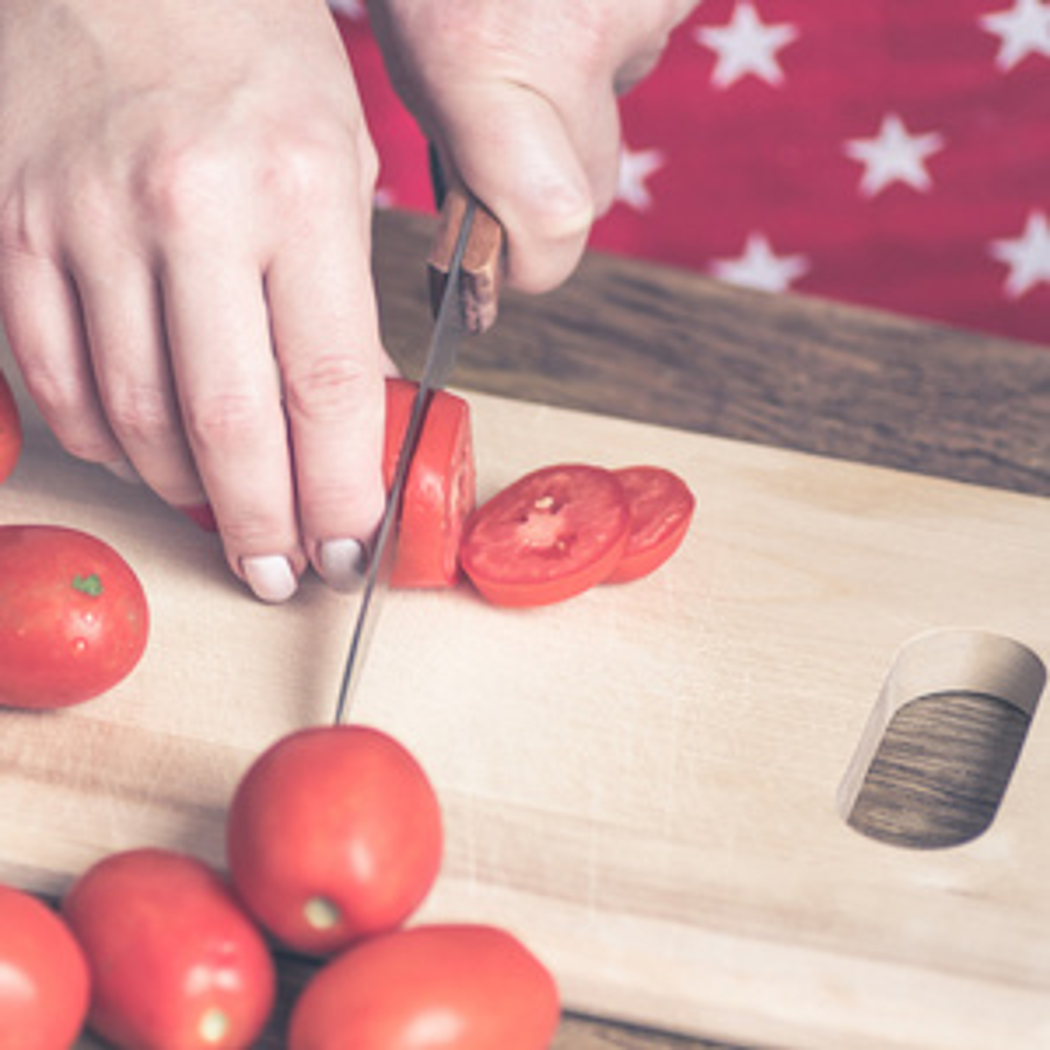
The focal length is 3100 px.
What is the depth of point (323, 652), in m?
0.679
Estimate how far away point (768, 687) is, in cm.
68.1
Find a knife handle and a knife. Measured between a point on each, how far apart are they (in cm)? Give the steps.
Knife handle: pixel (470, 260), depth ~ 68.3 cm
Knife: pixel (449, 323), depth ~ 68.7 cm
Difference in the image plane ~ 1.4 cm
Depth difference = 68.7 - 68.3 = 0.4 cm
Distance = sqrt(difference in the image plane**2 + depth difference**2) = sqrt(1.4**2 + 0.4**2) = 1.5 cm
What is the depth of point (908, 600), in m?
0.707
